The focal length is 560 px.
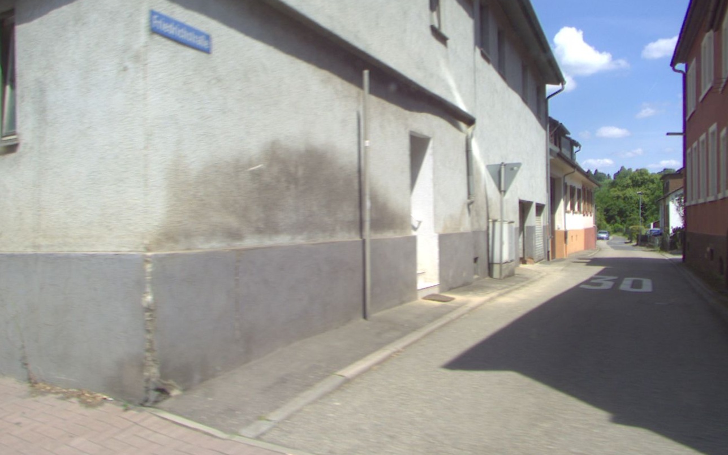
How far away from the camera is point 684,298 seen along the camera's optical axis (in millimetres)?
10592

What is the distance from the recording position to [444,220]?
1005 centimetres

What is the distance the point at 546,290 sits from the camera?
11.3 meters

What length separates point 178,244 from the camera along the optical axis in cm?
422

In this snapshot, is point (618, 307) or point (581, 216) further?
point (581, 216)

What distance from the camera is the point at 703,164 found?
1899 cm

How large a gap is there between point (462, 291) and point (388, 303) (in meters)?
2.84

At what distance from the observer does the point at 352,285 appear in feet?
21.8

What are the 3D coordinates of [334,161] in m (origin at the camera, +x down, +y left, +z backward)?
(-0.73, 0.35, -6.45)

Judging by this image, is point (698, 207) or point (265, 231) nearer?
point (265, 231)

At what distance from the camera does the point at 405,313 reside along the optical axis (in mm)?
7370

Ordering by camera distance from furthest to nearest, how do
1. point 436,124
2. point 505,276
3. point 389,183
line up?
point 505,276 > point 436,124 > point 389,183

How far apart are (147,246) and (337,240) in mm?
2777

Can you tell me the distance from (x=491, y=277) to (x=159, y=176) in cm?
1013

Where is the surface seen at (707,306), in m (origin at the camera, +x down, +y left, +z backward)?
(1.24, -5.62, -9.37)

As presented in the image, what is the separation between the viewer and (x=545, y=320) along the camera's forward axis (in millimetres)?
7503

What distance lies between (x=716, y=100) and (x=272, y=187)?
1577 centimetres

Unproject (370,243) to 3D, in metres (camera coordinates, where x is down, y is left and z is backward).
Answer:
(0.19, -0.07, -6.84)

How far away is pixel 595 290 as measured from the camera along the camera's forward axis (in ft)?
38.4

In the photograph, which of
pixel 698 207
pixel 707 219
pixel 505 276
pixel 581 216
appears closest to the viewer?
pixel 505 276

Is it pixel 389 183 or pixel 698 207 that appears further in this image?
pixel 698 207

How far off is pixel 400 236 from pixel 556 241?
2179 cm

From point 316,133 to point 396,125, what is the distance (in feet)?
7.79
